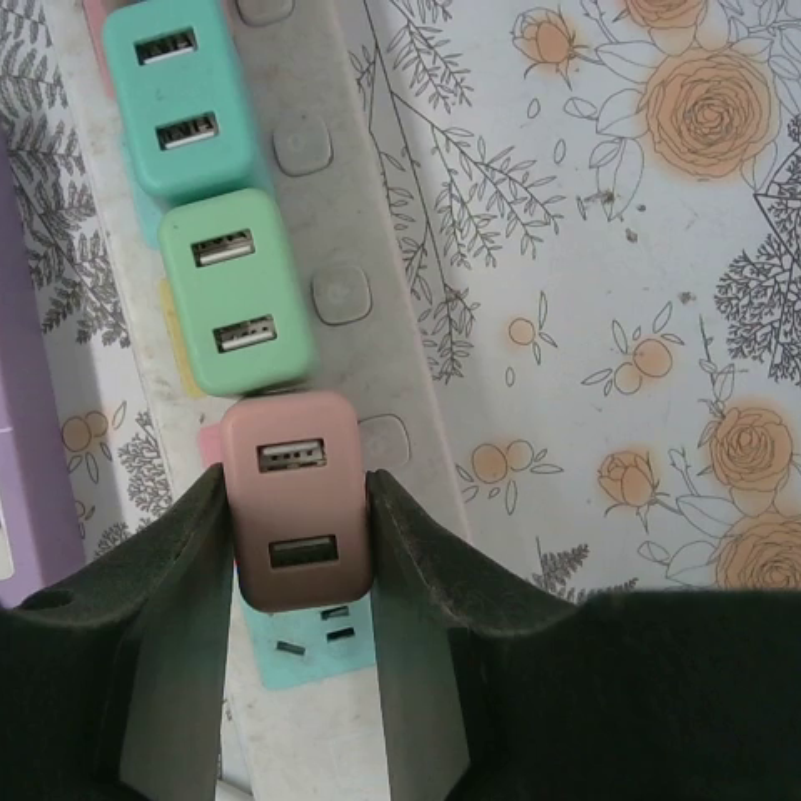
The real width of the green adapter near (237, 292) is roughly 0.025 m.
A string stretched from the pink plug near (294, 526) to the white power strip near (324, 219) would measure 0.089 m.
The 3D distance between the green adapter near (237, 292) and the turquoise adapter near (182, 92) comes to 0.042 m.
